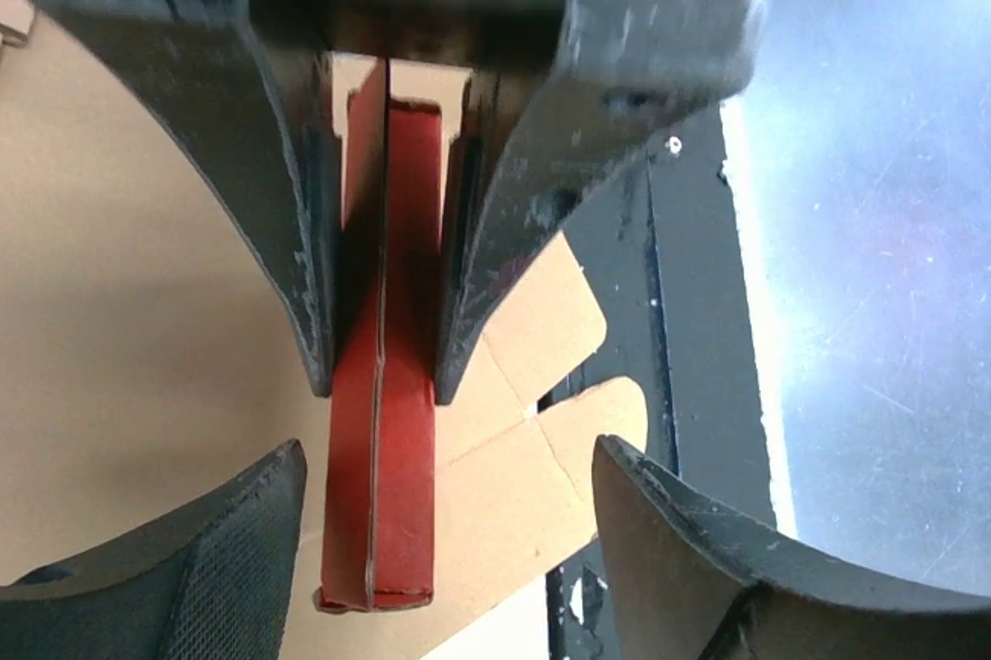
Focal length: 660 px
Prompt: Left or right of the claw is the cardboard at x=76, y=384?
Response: left

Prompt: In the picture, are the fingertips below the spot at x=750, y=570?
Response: no

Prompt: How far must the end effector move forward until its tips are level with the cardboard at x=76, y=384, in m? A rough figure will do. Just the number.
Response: 0.06

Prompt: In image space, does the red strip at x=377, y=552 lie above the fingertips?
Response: no

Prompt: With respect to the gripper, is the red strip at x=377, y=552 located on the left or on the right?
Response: left

